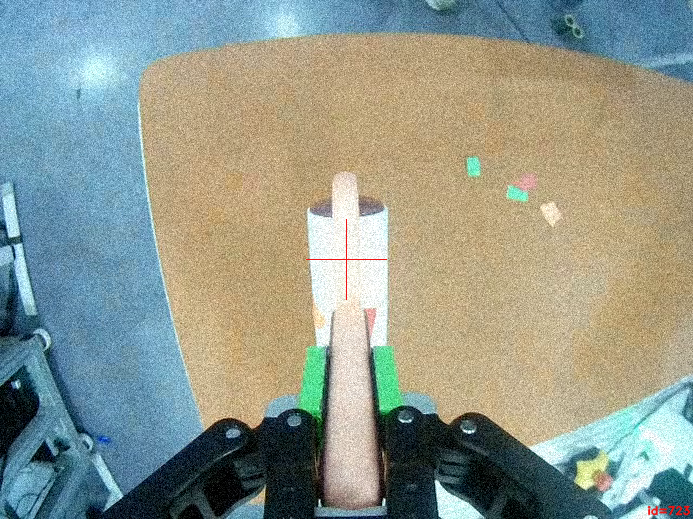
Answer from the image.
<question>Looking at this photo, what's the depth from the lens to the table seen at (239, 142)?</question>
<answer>Around 38.2 cm</answer>
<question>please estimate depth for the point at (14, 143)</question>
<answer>Around 99.9 cm</answer>
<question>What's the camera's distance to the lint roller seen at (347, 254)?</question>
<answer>Around 15.4 cm</answer>
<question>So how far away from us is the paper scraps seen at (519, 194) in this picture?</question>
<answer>Around 43.3 cm</answer>
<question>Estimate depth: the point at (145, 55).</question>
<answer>Around 102.1 cm</answer>
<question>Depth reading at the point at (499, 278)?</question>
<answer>Around 45.5 cm</answer>
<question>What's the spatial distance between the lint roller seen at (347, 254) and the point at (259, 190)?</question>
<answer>Around 26.9 cm</answer>
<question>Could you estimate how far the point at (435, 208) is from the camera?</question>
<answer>Around 42.5 cm</answer>
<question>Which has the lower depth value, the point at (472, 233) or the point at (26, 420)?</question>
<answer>The point at (472, 233)</answer>
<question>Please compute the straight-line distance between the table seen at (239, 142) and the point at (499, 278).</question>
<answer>Around 33.8 cm</answer>
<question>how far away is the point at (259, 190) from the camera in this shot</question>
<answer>Around 39.6 cm</answer>
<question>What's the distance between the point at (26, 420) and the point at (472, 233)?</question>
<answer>Around 158.9 cm</answer>
